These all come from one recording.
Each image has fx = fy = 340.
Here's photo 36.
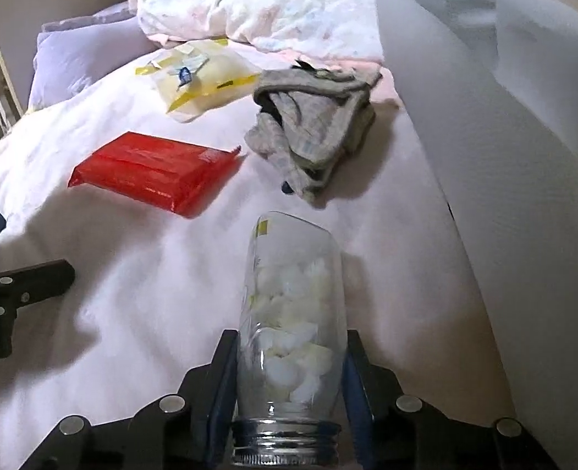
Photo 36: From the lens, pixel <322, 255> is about 0.13 m away.
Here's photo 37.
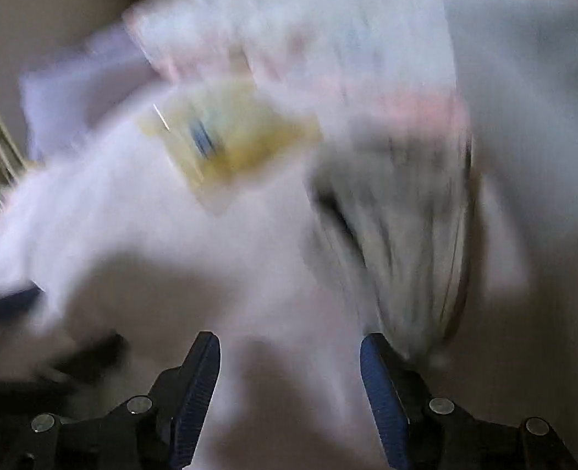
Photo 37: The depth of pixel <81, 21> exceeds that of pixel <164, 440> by 0.36 m.
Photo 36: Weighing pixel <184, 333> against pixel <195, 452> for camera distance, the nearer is pixel <195, 452>.
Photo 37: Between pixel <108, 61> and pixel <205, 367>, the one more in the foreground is pixel <205, 367>.
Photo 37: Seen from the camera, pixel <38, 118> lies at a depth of 0.28 m.
